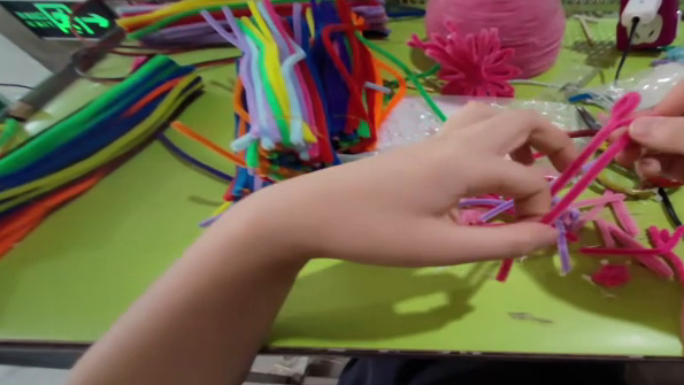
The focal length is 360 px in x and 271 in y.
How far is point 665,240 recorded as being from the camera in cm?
20.6

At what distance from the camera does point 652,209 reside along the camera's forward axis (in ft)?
0.781

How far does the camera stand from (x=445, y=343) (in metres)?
0.204

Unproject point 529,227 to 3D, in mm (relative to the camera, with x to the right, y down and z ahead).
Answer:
(75, 16, 139)

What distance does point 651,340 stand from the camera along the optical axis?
155 millimetres

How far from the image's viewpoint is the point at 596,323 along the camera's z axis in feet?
0.575

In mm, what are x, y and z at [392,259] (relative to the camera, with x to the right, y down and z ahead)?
(17, 33, 142)

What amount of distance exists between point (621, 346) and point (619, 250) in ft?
0.316

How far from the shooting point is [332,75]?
1.369 ft

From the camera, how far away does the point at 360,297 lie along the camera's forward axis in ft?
0.834

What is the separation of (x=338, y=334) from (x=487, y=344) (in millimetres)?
101

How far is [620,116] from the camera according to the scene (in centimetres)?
16.8

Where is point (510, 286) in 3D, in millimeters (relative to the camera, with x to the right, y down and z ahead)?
(109, 80, 220)

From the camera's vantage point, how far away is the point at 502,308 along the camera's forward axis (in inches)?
8.18
